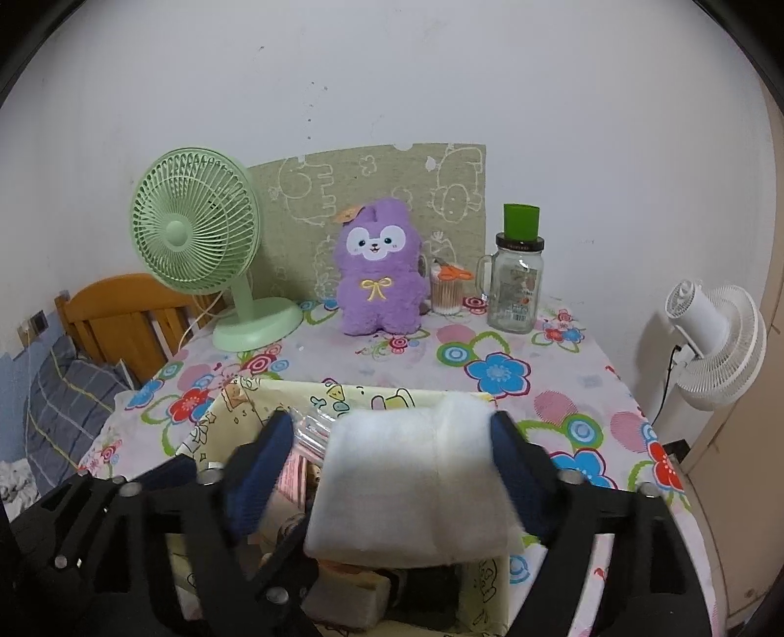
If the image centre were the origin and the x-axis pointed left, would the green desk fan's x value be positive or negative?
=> positive
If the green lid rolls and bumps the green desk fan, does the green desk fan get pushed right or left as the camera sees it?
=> left
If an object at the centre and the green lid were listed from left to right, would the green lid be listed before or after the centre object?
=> after
